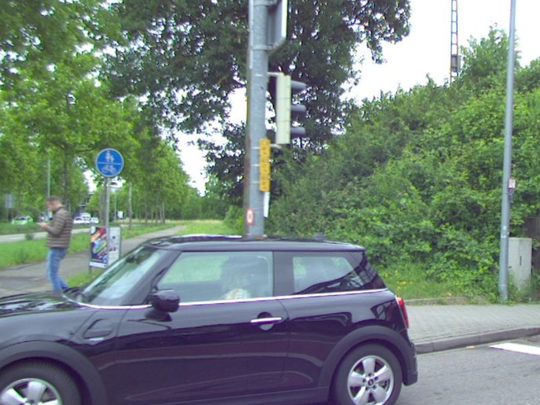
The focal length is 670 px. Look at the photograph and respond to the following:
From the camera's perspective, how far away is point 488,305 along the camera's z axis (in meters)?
12.0

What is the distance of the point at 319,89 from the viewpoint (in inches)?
957

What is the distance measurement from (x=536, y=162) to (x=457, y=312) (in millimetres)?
5718

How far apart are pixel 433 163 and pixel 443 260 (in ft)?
11.9

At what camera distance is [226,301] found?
204 inches

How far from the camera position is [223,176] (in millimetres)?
25883

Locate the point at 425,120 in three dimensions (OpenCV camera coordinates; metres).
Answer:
(4.70, -2.37, 20.09)

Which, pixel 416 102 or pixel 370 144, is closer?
pixel 370 144

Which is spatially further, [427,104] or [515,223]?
[427,104]

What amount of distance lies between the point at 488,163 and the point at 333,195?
154 inches

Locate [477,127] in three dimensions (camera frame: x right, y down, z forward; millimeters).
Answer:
(5452, -1878, 17281)

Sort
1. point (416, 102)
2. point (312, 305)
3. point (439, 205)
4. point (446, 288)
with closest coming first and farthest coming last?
point (312, 305) < point (446, 288) < point (439, 205) < point (416, 102)

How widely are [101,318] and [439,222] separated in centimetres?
1188

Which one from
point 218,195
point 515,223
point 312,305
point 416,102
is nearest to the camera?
point 312,305

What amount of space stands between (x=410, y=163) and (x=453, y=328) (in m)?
8.03

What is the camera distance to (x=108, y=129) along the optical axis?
111 ft

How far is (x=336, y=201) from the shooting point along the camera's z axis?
17.2 meters

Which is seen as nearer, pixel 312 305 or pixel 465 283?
pixel 312 305

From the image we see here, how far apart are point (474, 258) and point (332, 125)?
1059 cm

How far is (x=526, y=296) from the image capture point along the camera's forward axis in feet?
43.7

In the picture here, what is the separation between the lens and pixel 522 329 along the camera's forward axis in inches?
383

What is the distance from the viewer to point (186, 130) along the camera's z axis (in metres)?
21.9

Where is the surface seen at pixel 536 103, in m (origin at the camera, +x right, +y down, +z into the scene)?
(7.26, -2.60, 17.88)
